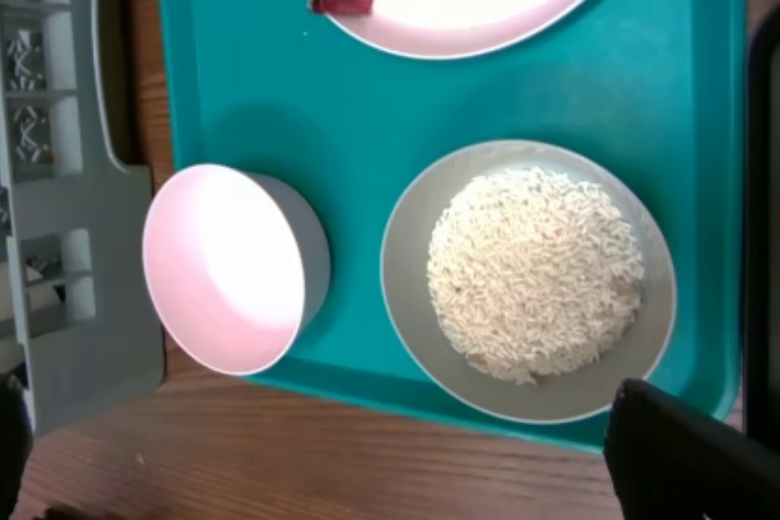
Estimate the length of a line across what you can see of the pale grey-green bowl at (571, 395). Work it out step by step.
Actual span ≈ 12.1 cm
Opposite edges: (431, 377), (623, 185)
Span in the image = sqrt((623 - 431)^2 + (377 - 185)^2) = 272 px
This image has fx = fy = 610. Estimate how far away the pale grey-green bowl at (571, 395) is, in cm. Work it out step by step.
Depth = focal length * actual span / span in the image = 610 * 12.1 / 272 = 27.1 cm
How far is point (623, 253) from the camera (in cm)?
26.1
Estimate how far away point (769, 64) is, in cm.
23.0
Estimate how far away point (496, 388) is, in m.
0.278
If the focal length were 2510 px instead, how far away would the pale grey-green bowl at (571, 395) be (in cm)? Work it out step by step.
Depth = focal length * actual span / span in the image = 2510 * 12.1 / 272 = 111.7 cm
